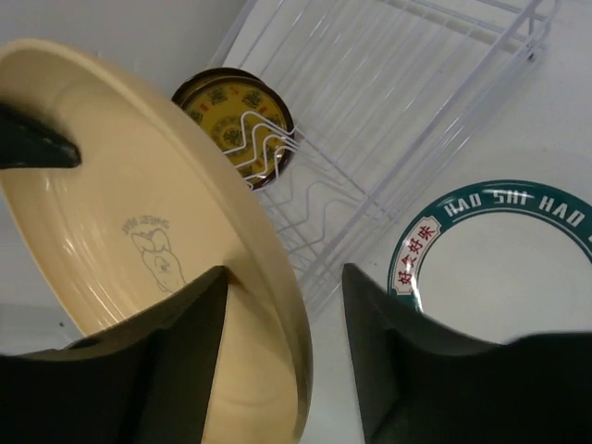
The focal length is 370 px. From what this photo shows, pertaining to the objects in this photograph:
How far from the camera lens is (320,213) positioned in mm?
443

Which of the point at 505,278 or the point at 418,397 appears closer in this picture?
the point at 418,397

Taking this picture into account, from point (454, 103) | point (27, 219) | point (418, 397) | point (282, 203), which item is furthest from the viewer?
point (282, 203)

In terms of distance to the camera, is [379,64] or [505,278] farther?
[379,64]

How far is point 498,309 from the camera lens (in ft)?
0.967

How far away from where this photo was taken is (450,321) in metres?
0.313

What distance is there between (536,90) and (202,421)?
0.368 metres

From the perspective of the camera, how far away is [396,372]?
0.063 m

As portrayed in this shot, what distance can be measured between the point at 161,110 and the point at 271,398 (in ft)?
0.404

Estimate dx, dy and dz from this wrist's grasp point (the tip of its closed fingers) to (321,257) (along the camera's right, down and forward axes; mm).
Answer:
(33, 19, 280)

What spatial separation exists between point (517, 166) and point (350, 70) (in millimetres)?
239

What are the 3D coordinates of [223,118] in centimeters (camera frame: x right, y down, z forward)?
(-9.2, -13.0, 45.0)

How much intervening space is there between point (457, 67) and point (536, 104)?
0.296ft

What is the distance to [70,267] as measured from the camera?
0.690 ft

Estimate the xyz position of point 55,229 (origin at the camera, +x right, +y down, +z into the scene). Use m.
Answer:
(-0.136, 0.003, 0.202)

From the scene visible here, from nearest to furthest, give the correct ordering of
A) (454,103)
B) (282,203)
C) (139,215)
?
(139,215), (454,103), (282,203)

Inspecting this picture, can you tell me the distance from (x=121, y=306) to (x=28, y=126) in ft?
0.355

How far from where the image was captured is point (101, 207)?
18.7 cm

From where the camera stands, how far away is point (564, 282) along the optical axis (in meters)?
0.269

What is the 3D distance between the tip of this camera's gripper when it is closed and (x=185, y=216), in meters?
0.047

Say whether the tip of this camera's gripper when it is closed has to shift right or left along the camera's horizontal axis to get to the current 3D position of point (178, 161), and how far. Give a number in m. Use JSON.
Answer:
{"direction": "left", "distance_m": 0.039}

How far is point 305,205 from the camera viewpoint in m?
0.461

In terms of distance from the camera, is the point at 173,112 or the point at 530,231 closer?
the point at 173,112

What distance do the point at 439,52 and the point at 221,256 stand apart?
36.3cm

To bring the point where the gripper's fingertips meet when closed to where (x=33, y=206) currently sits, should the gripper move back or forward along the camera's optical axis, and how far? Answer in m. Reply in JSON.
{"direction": "forward", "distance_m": 0.044}

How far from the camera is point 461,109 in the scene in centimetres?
36.1

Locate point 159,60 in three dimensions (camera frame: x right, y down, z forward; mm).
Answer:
(-252, -299, 661)
